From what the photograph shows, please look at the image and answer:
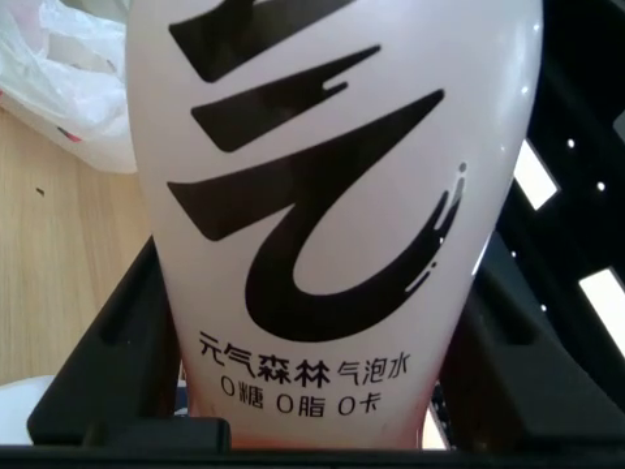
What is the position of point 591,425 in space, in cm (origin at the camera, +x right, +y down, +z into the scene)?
(4.2, 2.9, 6.9)

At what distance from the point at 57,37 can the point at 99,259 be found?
145 millimetres

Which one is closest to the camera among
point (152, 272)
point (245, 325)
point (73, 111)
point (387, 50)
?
point (387, 50)

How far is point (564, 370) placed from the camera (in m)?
0.078

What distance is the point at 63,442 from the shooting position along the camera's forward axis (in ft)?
0.199

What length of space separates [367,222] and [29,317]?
0.607ft

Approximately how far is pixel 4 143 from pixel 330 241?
222mm

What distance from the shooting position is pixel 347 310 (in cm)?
6.7

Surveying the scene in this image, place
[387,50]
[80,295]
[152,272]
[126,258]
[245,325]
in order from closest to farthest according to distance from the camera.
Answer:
1. [387,50]
2. [245,325]
3. [152,272]
4. [80,295]
5. [126,258]

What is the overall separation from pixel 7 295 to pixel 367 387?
0.559ft

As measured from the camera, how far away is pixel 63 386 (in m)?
0.067

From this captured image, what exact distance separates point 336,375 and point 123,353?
3.9 centimetres

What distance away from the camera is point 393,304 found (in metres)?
0.068

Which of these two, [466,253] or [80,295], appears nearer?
[466,253]

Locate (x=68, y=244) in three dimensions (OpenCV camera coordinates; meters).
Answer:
(-0.141, 0.006, 0.234)

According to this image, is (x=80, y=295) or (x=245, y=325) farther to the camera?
(x=80, y=295)

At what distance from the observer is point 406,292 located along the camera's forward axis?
68 mm

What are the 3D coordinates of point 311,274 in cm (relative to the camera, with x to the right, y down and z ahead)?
(0.0, 0.6, 6.4)

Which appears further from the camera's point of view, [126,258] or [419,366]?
[126,258]

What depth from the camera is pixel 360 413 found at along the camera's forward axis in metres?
0.080

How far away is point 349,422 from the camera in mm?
81

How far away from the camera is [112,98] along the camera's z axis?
25.0 cm
